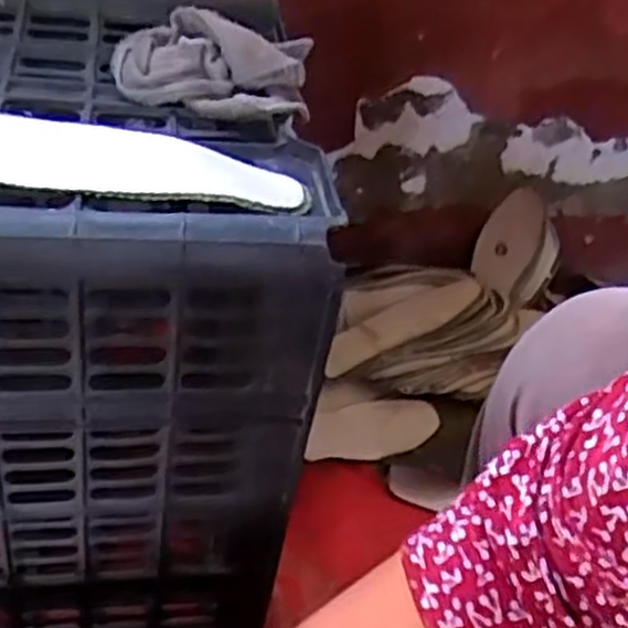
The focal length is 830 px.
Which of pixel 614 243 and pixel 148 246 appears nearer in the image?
pixel 148 246

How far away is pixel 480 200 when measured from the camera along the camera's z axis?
1049 mm

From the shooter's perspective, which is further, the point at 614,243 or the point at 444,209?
the point at 614,243

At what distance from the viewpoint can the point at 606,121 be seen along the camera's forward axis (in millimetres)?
1006

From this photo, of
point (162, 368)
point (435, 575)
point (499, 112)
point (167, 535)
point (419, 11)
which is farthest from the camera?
point (499, 112)

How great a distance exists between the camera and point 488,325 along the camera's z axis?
0.982m

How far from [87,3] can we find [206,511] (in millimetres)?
388

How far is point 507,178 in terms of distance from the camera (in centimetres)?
103.3

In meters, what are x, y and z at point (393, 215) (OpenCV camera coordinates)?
(0.098, -0.123, 1.030)

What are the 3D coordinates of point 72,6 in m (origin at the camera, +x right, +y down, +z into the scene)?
(-0.183, -0.233, 0.605)

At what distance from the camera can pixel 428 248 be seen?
3.563 ft

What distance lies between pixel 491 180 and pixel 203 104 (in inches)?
23.37

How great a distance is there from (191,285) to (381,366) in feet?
1.829

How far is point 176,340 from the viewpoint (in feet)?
1.509

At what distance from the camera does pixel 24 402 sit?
475 millimetres

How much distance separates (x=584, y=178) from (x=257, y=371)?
709 mm

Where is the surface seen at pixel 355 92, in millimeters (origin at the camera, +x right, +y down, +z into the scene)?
(45, -240, 885)

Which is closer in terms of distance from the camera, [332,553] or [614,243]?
[332,553]

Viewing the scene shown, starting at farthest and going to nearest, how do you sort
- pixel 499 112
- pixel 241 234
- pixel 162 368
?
1. pixel 499 112
2. pixel 162 368
3. pixel 241 234

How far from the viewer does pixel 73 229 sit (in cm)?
40.0

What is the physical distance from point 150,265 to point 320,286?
3.58 inches

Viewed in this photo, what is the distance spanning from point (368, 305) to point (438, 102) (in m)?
0.256

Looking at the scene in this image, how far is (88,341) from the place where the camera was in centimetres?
45.1
